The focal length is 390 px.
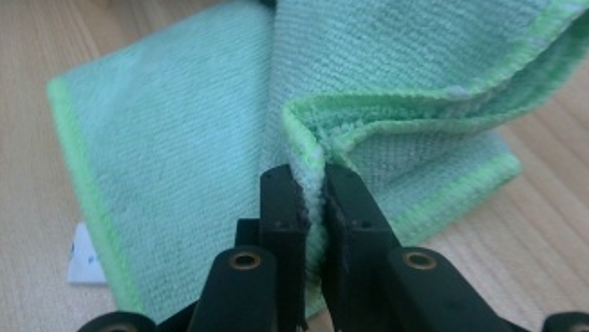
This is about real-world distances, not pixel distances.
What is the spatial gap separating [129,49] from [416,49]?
0.11 meters

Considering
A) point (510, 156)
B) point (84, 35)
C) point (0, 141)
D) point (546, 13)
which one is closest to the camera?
point (546, 13)

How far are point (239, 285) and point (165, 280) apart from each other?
0.127ft

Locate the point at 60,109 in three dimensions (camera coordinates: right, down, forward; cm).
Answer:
(-8.3, -2.0, 13.5)

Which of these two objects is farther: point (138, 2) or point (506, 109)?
point (138, 2)

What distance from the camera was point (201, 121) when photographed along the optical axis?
0.404 feet

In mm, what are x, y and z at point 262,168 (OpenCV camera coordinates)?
(-9, 1, 110)

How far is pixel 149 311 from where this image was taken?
0.09 meters

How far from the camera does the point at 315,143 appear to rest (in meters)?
0.10

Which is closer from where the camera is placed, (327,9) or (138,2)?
(327,9)

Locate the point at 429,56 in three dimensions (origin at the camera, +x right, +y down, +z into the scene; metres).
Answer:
(0.033, -0.027, 0.099)

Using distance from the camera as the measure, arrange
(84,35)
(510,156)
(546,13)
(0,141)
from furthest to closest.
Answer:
(84,35), (0,141), (510,156), (546,13)

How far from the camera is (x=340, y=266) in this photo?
2.97 inches

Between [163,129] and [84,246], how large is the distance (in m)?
0.05

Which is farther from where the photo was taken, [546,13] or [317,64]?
[317,64]

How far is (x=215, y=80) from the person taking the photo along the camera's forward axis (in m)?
0.13

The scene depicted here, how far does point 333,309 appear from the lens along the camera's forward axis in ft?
0.26

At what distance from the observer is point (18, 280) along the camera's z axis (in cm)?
12.7

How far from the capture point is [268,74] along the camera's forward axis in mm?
132

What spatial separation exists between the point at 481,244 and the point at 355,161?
55 millimetres

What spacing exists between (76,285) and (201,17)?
0.11 metres

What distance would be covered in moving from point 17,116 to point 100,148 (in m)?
0.07

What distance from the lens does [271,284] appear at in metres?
0.06
